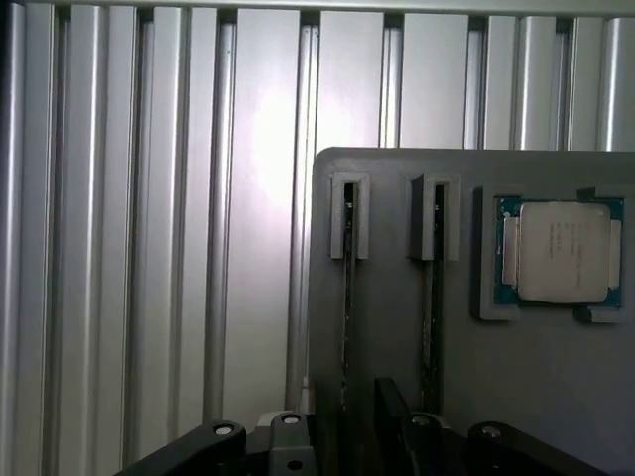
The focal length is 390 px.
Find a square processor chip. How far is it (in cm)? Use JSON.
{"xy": [561, 248], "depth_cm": 16.2}
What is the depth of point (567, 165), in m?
0.175
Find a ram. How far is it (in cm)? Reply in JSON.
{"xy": [348, 297], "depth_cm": 17.4}
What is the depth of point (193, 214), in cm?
19.0
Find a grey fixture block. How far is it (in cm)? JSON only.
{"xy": [396, 248], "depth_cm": 17.7}
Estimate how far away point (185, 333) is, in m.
0.191
